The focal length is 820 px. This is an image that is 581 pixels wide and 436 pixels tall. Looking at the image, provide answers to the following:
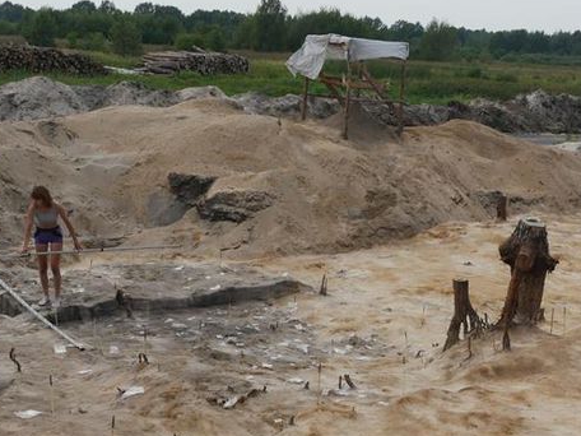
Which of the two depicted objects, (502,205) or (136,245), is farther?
(502,205)

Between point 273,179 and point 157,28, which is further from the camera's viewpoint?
point 157,28

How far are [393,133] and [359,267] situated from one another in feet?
18.9

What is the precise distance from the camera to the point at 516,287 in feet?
23.0

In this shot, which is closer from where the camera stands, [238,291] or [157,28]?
[238,291]

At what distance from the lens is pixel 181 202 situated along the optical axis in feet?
41.0

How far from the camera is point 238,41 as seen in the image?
48.8 meters

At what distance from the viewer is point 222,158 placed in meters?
13.4

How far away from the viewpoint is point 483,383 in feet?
20.3

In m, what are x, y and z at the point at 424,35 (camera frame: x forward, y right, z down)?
(56.36, 9.18, -12.48)

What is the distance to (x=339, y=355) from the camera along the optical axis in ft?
23.7

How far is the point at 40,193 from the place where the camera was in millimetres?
7720

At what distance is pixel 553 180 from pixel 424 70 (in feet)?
85.0

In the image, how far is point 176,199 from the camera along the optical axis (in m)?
12.5

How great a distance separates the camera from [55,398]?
18.1ft

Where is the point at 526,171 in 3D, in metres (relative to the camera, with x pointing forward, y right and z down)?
(16.36, 4.71, -0.92)

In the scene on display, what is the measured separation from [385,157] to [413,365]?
794 cm

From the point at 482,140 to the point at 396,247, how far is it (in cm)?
621

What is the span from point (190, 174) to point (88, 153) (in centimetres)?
225

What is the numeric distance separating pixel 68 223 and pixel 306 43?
27.5 feet

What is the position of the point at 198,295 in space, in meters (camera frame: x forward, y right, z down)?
(8.45, -0.96, 0.80)

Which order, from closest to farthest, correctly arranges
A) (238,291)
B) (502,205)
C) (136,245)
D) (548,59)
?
(238,291) < (136,245) < (502,205) < (548,59)

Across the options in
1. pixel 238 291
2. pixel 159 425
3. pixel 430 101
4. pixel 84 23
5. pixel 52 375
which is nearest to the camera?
pixel 159 425
